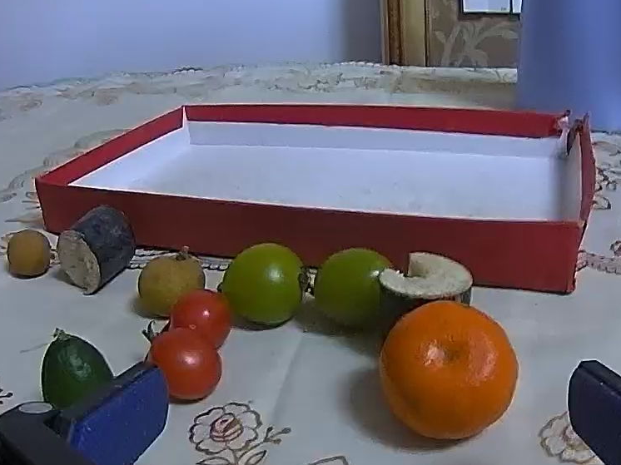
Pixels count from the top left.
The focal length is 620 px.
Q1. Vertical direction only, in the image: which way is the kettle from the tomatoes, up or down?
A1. up

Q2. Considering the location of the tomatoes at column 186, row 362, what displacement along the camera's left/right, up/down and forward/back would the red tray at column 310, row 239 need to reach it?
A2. 37mm to the left; 41mm down; 84mm back

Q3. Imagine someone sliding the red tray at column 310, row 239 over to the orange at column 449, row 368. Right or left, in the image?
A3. right

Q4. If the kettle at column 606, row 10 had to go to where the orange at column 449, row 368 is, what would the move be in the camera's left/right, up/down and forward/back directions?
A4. 176mm to the left; 222mm down; 296mm back

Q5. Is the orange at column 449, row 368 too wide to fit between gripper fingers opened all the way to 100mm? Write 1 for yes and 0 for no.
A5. 0

